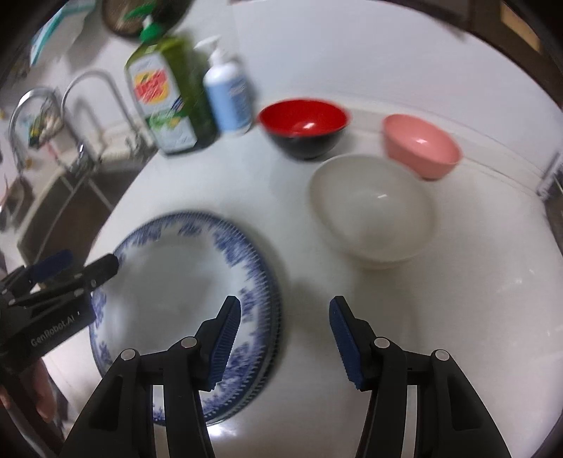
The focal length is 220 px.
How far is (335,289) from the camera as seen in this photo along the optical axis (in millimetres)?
184

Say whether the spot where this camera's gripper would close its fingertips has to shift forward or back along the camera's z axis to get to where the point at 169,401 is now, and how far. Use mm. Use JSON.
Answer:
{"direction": "back", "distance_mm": 85}

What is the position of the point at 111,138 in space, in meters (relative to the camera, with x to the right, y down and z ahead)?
(-0.486, -0.288, 0.411)

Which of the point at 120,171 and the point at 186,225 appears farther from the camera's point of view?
the point at 120,171

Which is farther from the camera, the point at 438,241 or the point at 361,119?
the point at 361,119

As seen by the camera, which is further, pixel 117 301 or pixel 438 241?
pixel 438 241

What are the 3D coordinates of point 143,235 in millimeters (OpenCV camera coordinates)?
(-157, -7, 204)

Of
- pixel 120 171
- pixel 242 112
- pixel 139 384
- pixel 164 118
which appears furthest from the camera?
pixel 120 171

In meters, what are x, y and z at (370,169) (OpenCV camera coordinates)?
(0.089, -0.075, 0.205)

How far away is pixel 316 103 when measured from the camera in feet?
0.858

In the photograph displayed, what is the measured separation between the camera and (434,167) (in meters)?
0.205

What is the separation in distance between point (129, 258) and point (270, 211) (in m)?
0.169

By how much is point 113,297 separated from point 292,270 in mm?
193

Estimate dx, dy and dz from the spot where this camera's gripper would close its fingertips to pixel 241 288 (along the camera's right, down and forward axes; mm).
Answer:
(-36, 1, 40)

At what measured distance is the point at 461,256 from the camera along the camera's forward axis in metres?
0.185

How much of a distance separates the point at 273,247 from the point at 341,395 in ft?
0.485

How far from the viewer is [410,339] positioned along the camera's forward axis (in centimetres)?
15.2

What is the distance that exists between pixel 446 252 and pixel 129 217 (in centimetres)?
41.1

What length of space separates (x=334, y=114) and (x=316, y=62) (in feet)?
0.328

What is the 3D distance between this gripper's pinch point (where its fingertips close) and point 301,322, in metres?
0.053

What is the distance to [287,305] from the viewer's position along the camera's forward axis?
18.0cm

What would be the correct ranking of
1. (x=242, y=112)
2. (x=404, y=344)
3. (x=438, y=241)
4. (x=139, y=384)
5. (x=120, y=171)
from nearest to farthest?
(x=139, y=384) → (x=404, y=344) → (x=438, y=241) → (x=242, y=112) → (x=120, y=171)

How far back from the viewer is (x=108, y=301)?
0.168 m

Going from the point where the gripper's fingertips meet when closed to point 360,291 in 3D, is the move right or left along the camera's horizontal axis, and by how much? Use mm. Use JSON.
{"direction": "right", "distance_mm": 66}

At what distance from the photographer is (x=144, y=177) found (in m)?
0.301

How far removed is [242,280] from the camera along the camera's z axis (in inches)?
6.76

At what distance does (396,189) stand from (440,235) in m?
0.078
